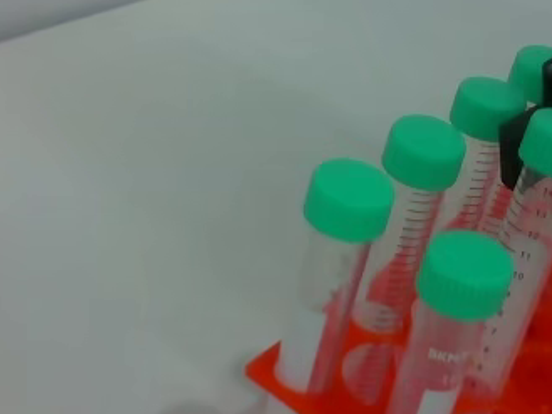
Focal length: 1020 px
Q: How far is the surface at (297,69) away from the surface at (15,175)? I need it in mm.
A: 171 millimeters
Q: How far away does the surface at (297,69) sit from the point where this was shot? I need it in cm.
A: 52.6 centimeters
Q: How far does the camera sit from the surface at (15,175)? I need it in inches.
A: 16.2 inches
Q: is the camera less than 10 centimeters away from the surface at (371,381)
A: no
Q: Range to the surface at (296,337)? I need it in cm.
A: 26.1 centimeters
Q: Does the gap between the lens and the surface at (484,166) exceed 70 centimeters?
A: no
